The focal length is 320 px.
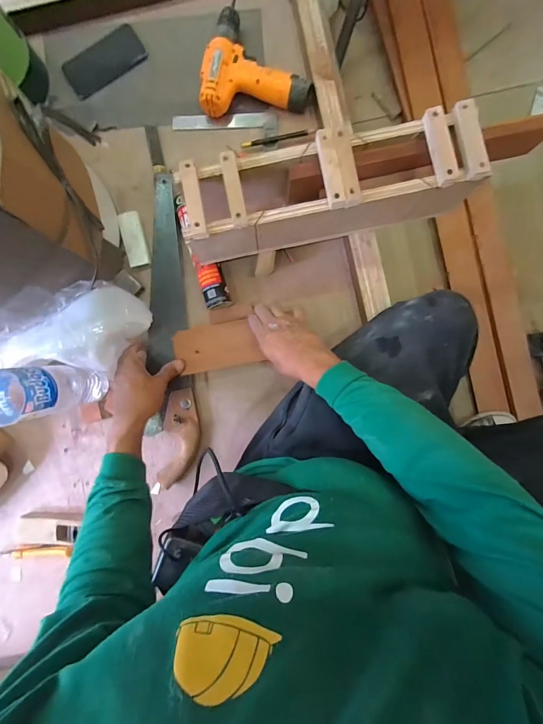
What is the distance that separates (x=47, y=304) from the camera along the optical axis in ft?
1.80

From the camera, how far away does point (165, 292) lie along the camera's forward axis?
0.60 metres

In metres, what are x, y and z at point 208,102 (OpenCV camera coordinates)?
(-0.111, -0.459, 0.573)

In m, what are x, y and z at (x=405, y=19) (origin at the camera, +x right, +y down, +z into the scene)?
(0.353, -0.900, 0.851)

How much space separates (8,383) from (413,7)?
1262mm

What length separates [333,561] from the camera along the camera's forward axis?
0.903 ft

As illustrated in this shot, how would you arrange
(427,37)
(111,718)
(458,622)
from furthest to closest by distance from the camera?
(427,37)
(458,622)
(111,718)

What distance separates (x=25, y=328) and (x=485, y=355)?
1103 millimetres

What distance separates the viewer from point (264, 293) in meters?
0.62

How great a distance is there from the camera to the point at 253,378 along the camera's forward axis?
0.62 metres

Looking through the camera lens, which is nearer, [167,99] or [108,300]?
[108,300]

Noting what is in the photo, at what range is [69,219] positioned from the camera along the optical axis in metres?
0.45

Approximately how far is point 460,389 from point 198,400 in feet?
2.48

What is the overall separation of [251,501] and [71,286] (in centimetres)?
44.8

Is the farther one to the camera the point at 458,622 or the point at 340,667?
the point at 458,622

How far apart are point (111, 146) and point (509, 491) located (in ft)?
2.63

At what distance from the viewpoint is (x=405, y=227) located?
973mm

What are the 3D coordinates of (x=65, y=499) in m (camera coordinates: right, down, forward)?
(-0.397, 0.265, 0.625)

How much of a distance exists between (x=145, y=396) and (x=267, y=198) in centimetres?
37.4

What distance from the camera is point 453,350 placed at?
1.566ft

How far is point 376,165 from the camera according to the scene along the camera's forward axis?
52.0 centimetres

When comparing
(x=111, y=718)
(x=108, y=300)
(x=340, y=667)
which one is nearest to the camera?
(x=111, y=718)

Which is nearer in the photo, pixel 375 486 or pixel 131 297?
pixel 375 486
